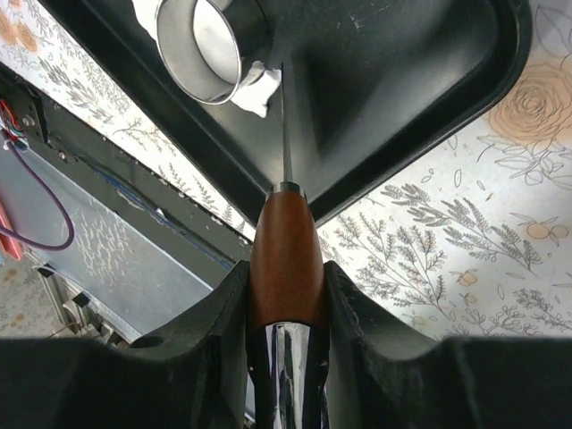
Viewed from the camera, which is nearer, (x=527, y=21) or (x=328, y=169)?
(x=527, y=21)

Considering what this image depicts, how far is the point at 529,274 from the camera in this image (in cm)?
24.5

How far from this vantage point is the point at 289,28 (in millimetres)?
239

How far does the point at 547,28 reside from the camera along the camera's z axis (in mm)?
173

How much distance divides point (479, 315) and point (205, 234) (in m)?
0.28

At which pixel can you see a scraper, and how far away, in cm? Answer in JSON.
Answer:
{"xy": [286, 237], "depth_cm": 13.6}

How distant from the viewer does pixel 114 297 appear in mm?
714

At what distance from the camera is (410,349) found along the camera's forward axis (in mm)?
66

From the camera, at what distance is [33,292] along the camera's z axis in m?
2.06

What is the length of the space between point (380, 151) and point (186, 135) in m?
0.17

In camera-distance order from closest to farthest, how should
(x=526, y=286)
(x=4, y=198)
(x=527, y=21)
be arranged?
(x=527, y=21) < (x=526, y=286) < (x=4, y=198)

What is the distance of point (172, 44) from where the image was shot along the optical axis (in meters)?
0.26

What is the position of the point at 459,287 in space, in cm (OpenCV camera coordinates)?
(12.7, 5.3, 28.0)

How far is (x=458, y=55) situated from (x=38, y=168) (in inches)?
23.16

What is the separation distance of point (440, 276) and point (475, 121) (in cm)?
12.1

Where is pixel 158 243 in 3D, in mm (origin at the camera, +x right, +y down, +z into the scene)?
(-162, 37, 492)

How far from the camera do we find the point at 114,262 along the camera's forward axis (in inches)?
24.27

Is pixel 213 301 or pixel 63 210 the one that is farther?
pixel 63 210
